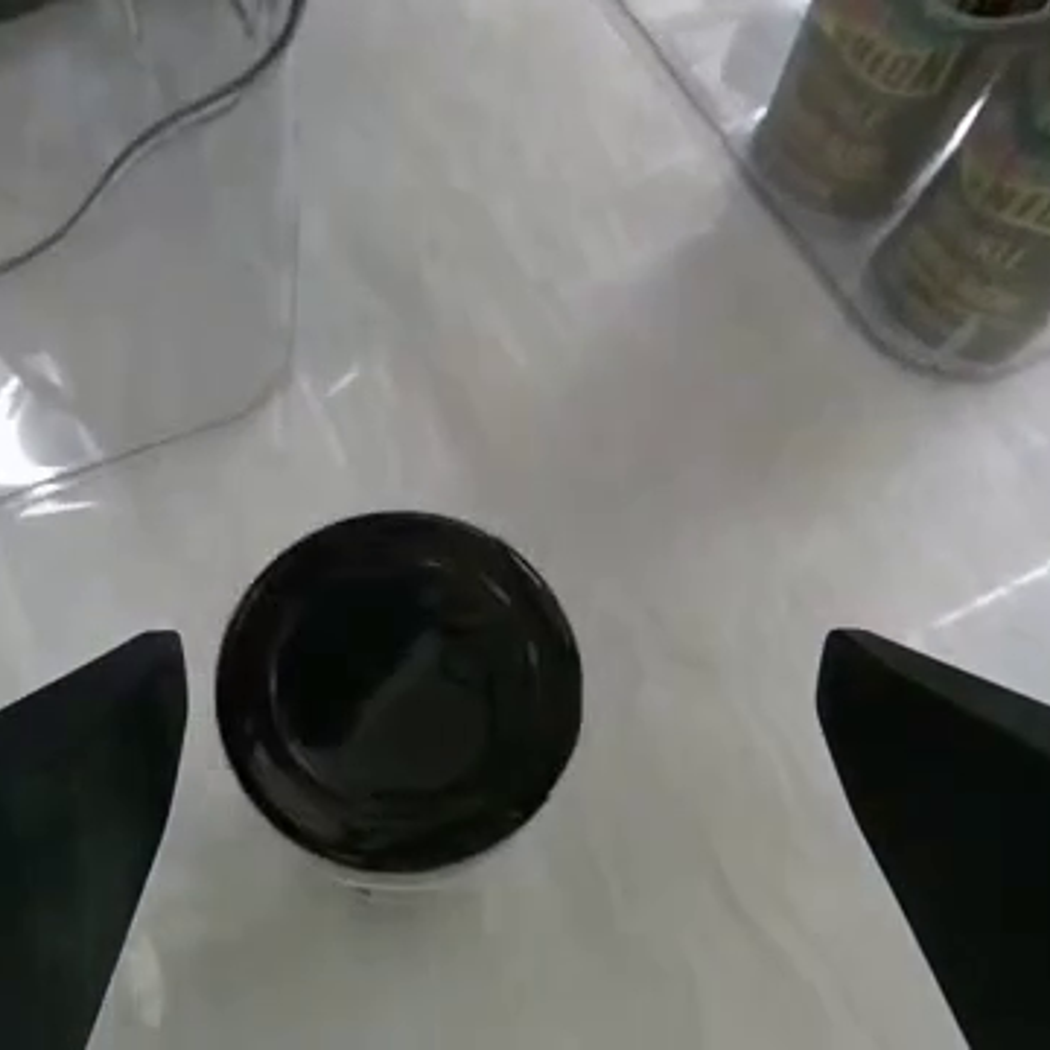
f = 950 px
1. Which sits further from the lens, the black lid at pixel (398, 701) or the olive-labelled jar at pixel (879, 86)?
The olive-labelled jar, I'd say.
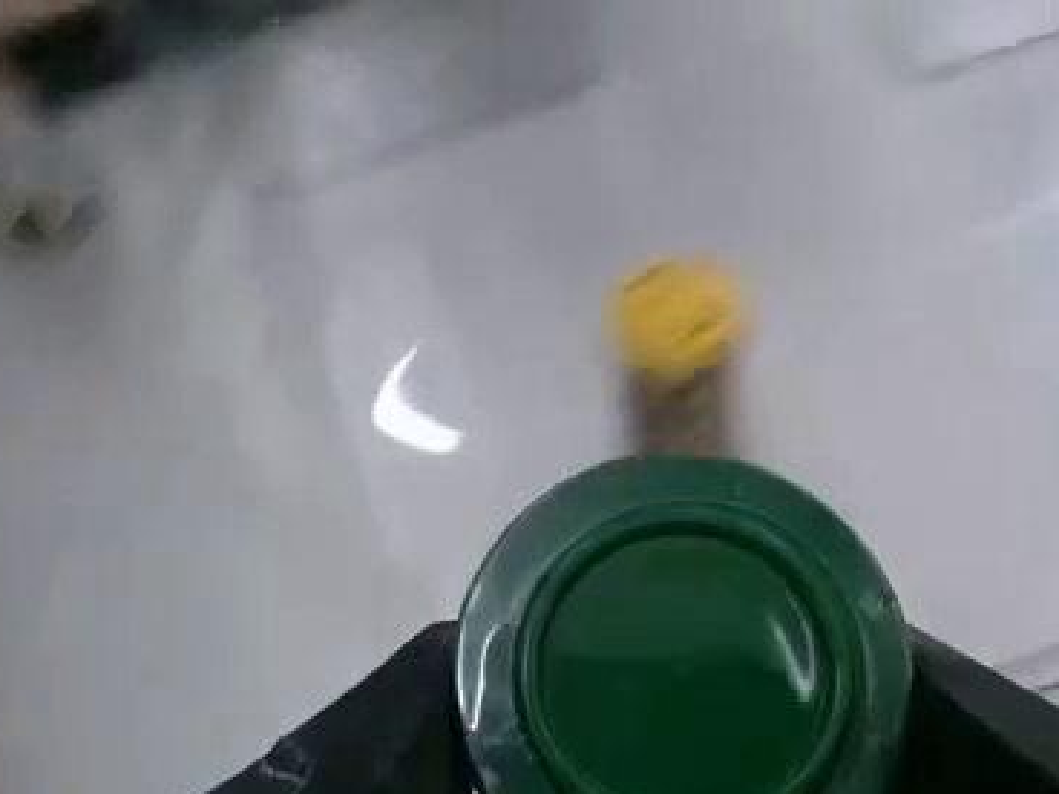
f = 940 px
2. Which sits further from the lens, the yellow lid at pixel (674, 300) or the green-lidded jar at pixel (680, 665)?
The yellow lid, I'd say.
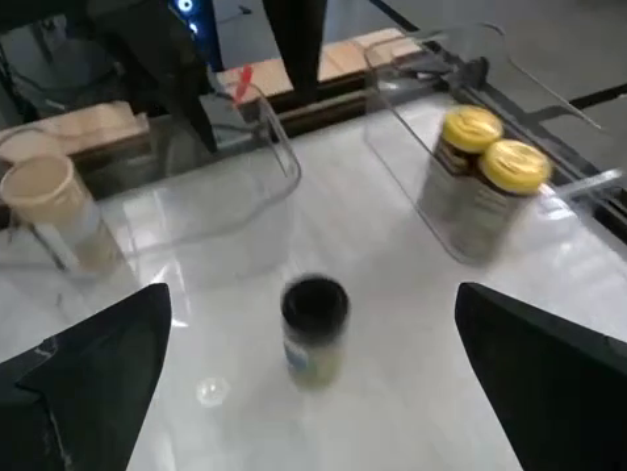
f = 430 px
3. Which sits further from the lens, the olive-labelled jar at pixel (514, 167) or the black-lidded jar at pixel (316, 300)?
The olive-labelled jar, I'd say.
